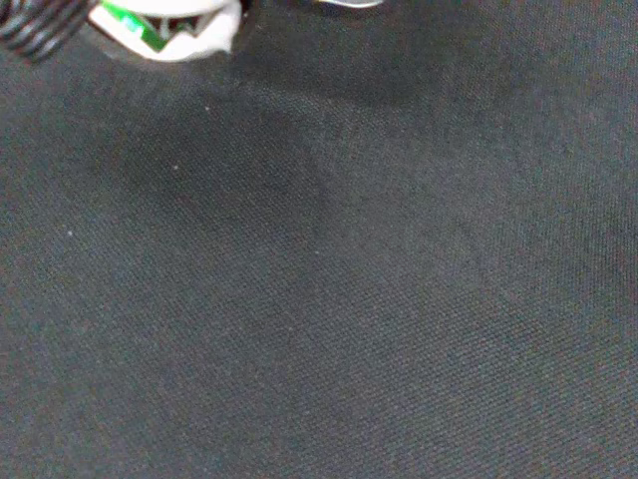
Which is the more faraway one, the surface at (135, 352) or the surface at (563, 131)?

That's the surface at (563, 131).

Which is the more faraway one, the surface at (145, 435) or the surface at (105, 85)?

That's the surface at (105, 85).

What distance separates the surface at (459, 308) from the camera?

I'd estimate 4.7 in.

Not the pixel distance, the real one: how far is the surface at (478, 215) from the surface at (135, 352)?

Roughly 2.9 in in a straight line.

